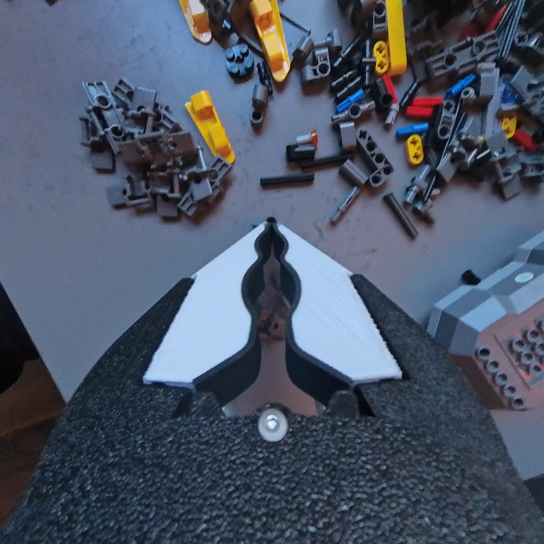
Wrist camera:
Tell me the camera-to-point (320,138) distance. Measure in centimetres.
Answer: 14.9
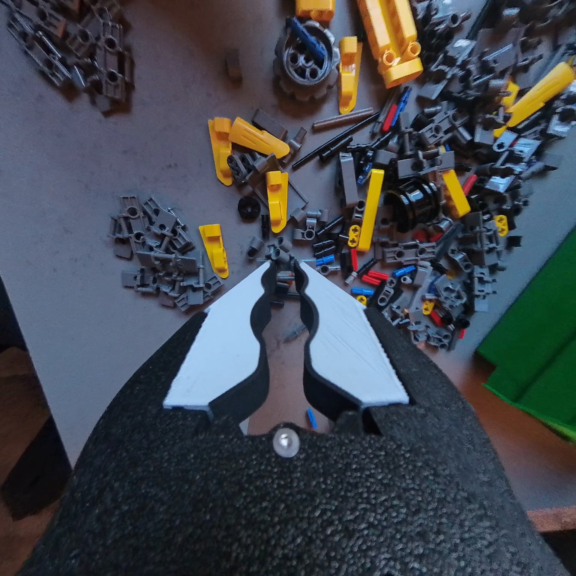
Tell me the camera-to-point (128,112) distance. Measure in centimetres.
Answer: 15.5
